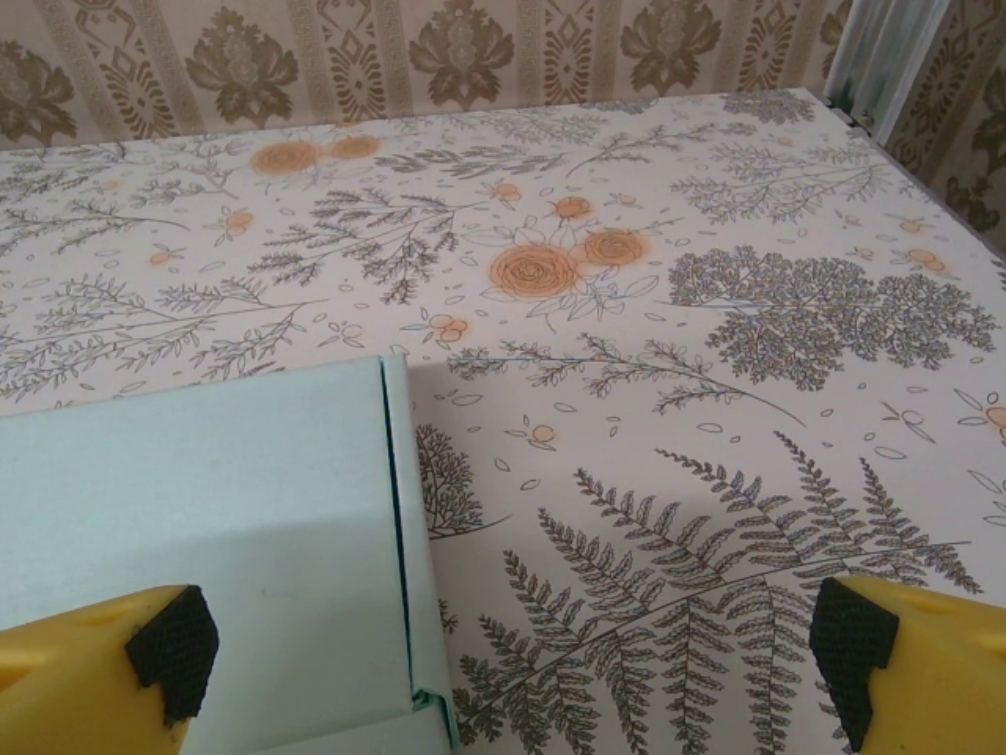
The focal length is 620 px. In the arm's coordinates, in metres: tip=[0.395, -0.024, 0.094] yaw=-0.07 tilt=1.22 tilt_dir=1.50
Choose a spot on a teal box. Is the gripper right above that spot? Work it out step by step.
Teal box: pixel (263, 491)
Going straight down, the gripper lands at: (523, 750)
Error right in the image ≈ -0.062 m
Error up in the image ≈ 0.048 m
Image right, in the arm's axes = (cos(yaw), sin(yaw)) = (cos(-0.07), sin(-0.07)) = (0.998, -0.070)
Image up, in the arm's axes = (-sin(yaw), cos(yaw)) = (0.070, 0.998)
Move = error right * image right + error up * image up = -0.062 * (0.998, -0.070) + 0.048 * (0.070, 0.998) = (-0.059, 0.052) m
Target = tip + move = (0.395, -0.024) + (-0.059, 0.052) = (0.336, 0.028) m
Length of the move = sqrt((-0.059)^2 + 0.052^2) = 0.079 m
Lined up (within 0.02 m)? 0.079 >= 0.02, so no
